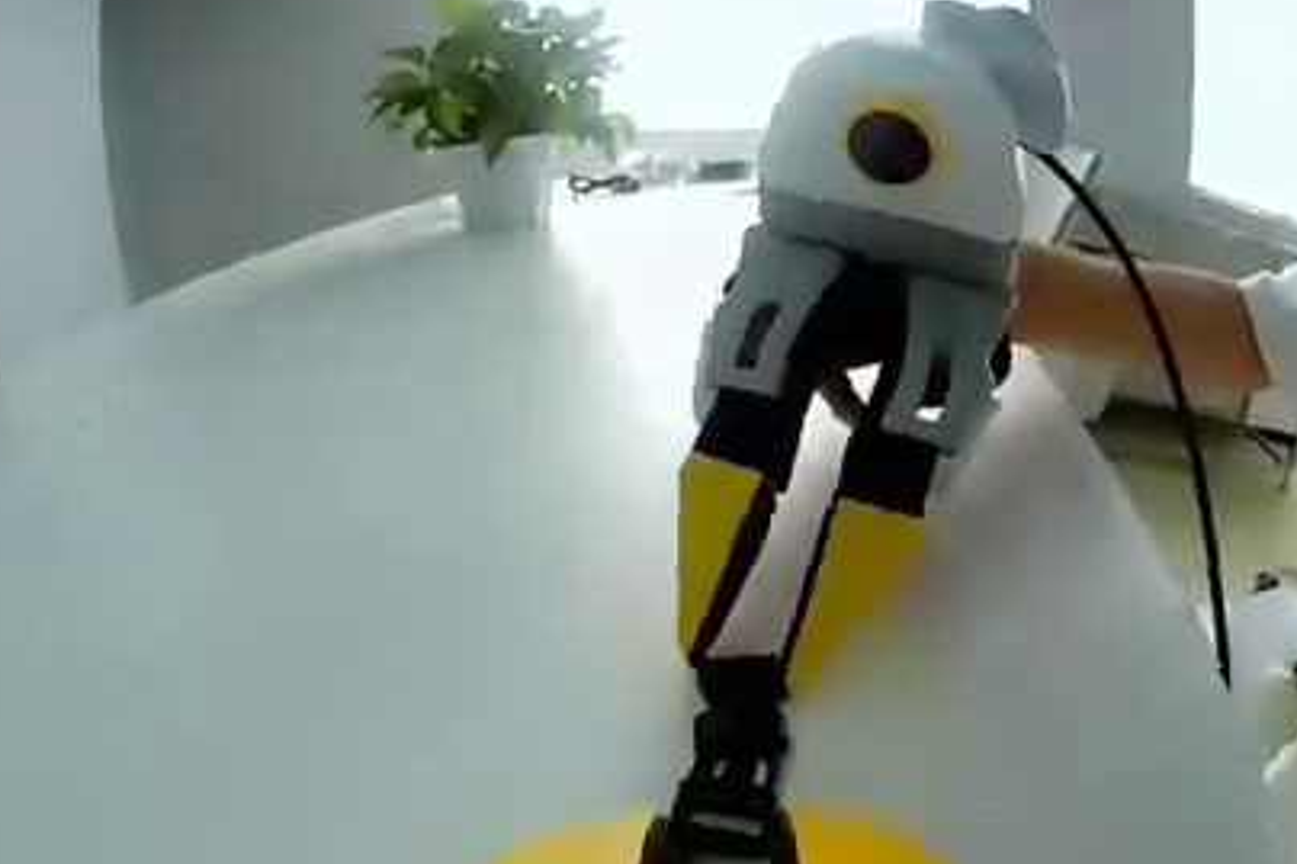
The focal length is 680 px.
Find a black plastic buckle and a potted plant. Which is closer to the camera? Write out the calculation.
Black plastic buckle: pixel (727, 801), depth: about 11.9 cm
Potted plant: pixel (508, 85), depth: about 73.3 cm
Comparison: 11.9 < 73.3
Closer to the camera: black plastic buckle
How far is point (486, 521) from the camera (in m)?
0.221
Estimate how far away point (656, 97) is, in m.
2.054
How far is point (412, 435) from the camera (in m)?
0.280
